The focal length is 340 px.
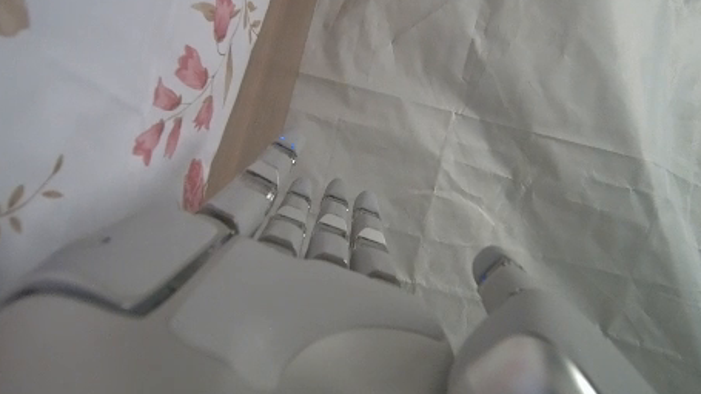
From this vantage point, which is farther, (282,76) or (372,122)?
(372,122)

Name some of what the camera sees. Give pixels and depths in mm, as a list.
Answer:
- cloth (10, 91): 88 mm

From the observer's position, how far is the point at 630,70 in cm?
46.0

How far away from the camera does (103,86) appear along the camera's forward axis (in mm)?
119

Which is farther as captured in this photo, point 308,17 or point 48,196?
point 308,17

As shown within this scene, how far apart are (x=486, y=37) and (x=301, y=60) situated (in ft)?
0.896

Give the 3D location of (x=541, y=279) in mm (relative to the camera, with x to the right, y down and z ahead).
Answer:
(288, 114, 520)

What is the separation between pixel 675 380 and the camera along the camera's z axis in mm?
512

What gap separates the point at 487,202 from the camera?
1.682ft

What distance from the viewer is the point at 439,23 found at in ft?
1.615

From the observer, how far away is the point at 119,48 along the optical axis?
12.1 centimetres

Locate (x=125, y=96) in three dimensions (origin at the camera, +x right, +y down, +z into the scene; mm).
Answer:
(-86, -36, 130)

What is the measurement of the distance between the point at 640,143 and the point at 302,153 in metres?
0.474

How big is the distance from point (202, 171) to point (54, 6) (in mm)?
124

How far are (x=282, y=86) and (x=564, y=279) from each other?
484mm

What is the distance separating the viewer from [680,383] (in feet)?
1.681

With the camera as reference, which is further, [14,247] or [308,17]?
[308,17]

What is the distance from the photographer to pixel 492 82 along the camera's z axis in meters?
0.487
